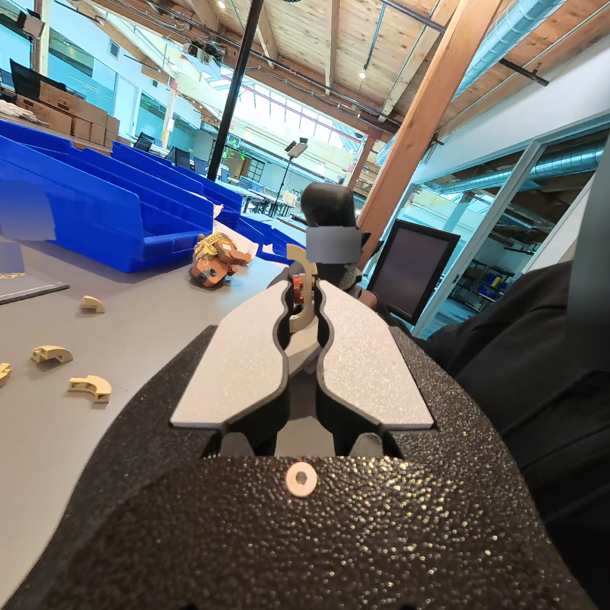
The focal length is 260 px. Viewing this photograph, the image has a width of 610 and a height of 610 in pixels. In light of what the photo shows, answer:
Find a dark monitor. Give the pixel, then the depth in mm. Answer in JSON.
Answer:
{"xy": [412, 270], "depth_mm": 875}

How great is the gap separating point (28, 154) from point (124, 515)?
1.333 feet

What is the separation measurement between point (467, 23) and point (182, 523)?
7.122ft

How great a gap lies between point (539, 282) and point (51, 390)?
0.488 metres

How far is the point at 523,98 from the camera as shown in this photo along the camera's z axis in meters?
2.897

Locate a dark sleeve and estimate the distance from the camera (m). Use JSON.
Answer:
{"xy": [528, 363], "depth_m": 0.255}

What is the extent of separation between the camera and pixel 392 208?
5.436 ft

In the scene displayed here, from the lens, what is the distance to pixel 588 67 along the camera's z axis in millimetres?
2166

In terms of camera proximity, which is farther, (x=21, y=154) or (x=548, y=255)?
(x=548, y=255)

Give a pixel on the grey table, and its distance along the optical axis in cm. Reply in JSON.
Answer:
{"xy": [132, 330], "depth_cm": 24.3}

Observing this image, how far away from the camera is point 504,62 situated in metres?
2.605

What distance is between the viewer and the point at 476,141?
3.555m

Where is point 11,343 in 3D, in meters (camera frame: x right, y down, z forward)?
(-0.208, 0.027, 0.181)

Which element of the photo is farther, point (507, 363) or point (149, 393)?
point (507, 363)

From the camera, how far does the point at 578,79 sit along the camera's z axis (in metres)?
2.229

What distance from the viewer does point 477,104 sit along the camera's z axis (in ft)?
12.552

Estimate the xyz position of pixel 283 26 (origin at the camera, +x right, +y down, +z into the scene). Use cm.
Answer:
(-34.6, -456.9, 419.5)

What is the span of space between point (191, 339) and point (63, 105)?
2.870m

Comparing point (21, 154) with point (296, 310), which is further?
point (21, 154)

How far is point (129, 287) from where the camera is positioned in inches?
12.05
